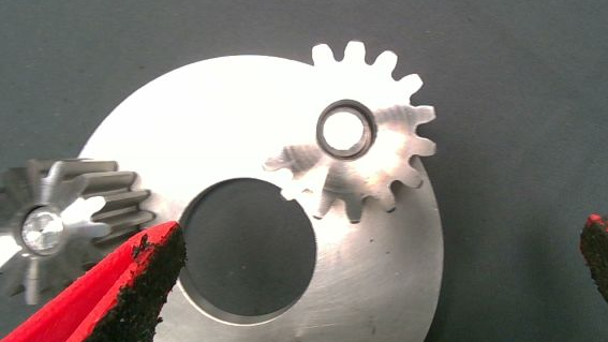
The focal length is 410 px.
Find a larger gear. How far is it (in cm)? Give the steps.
Pixel: (356, 148)
Endpoints: (327, 213), (393, 53)
Apparent size = sqrt((393 - 327)**2 + (213 - 53)**2) = 173 px
Real size ~ 4.8 cm
Depth = focal length * real size / apparent size = 410 * 4.8 / 173 = 11.4 cm
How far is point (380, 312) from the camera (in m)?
0.139
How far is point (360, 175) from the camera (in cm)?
11.4
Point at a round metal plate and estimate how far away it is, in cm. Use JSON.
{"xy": [204, 127], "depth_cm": 14.4}
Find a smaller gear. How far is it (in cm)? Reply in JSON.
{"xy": [68, 210], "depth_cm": 11.8}
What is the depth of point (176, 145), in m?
0.144
